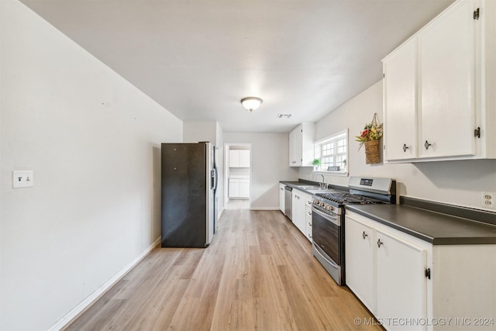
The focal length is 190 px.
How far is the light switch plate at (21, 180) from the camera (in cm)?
128.4
